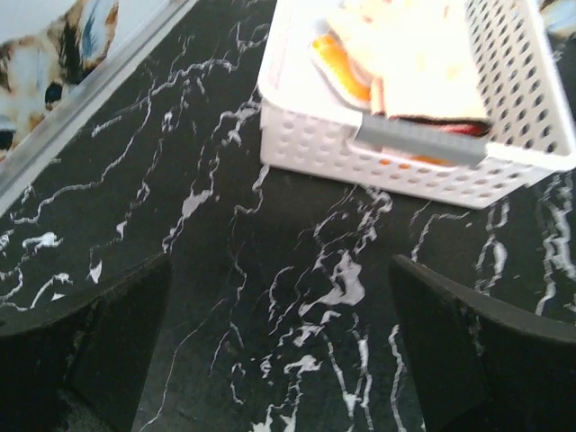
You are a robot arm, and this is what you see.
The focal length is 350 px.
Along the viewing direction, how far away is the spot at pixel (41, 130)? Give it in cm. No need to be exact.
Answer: 32 cm
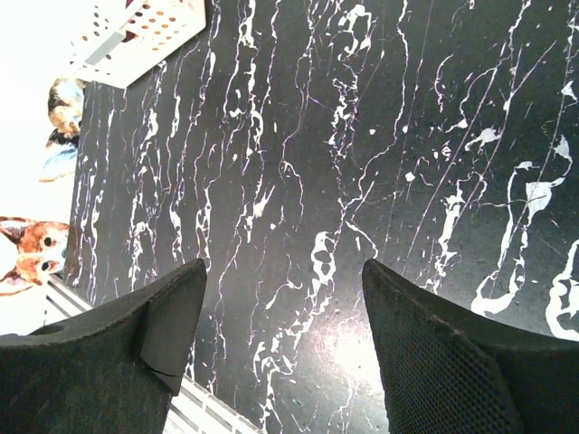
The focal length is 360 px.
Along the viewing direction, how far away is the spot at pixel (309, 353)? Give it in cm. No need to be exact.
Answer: 31 cm
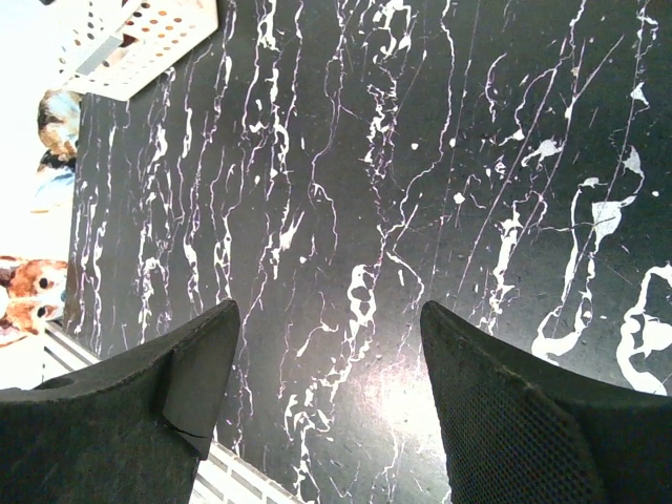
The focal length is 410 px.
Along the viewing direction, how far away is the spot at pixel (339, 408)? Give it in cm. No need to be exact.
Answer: 31 cm
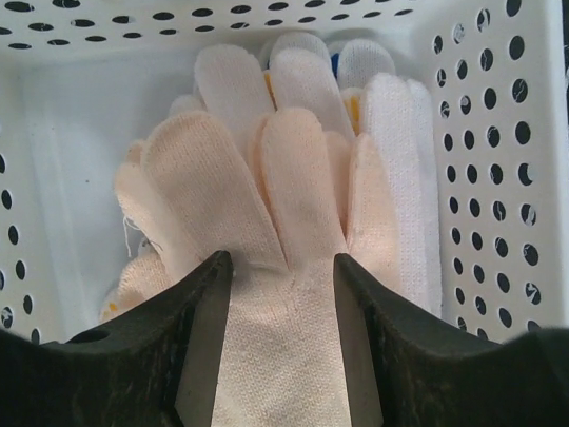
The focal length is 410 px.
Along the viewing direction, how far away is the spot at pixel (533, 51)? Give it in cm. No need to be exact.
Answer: 14 cm
